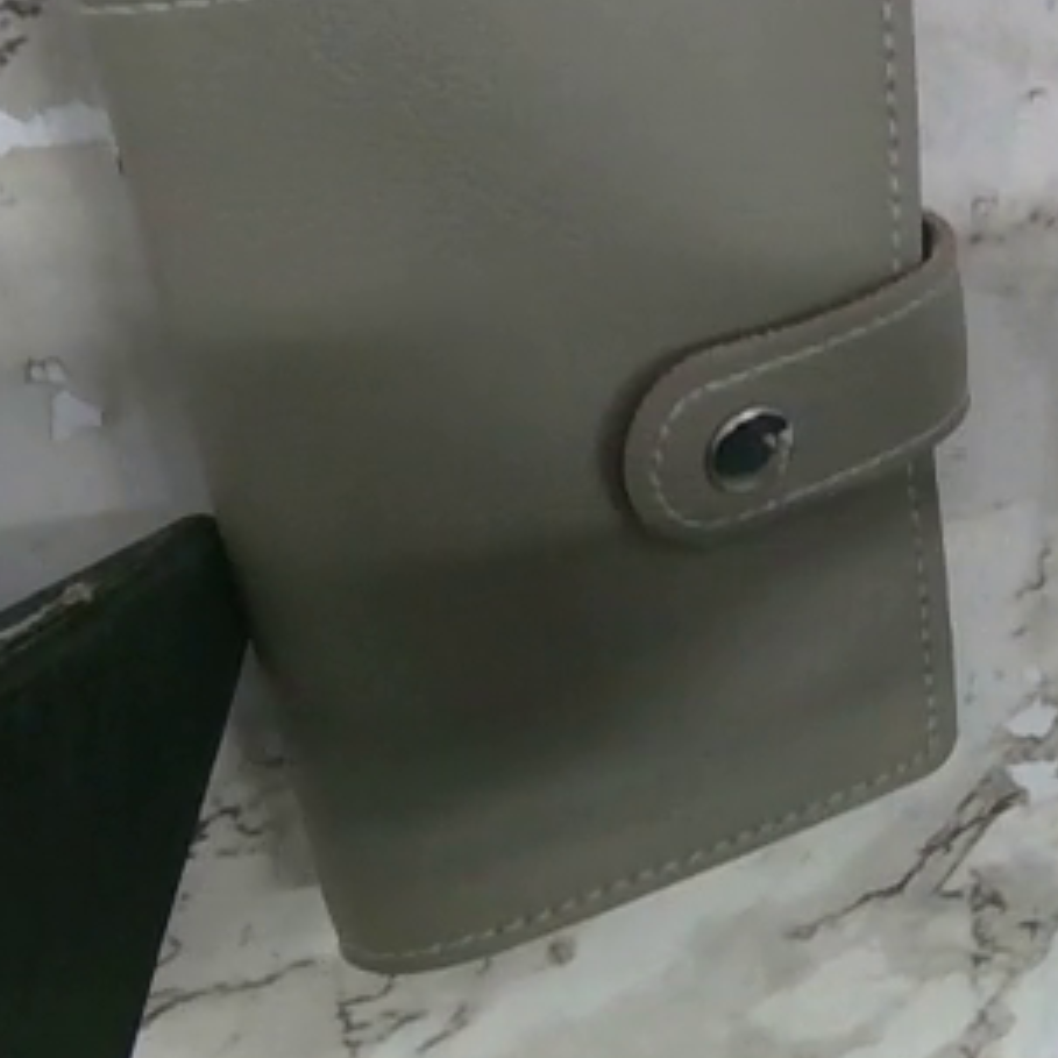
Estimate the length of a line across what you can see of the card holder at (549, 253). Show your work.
Real size ≈ 7.6 cm
Opposite edges: (210, 479), (959, 292)
Apparent size = √((959 - 210)² + (479 - 292)²) = 772 px
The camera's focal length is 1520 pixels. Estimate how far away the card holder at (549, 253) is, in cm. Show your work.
Distance from the camera = focal length · real size / apparent size = 1520 · 7.6 / 772 = 15.0 cm
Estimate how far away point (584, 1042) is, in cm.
19.5
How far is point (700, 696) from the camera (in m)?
0.162
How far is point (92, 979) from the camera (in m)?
0.114
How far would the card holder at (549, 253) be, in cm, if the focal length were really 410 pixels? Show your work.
Distance from the camera = focal length · real size / apparent size = 410 · 7.6 / 772 = 4.0 cm
